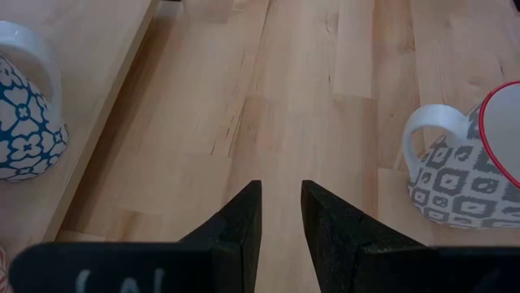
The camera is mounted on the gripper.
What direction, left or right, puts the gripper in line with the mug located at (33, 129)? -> From what I can see, left.
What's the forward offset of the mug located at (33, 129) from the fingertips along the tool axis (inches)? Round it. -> 3 inches forward.
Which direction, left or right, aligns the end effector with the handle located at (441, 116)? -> Looks like right.
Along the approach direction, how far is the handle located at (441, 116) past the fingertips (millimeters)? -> 64 millimeters more.
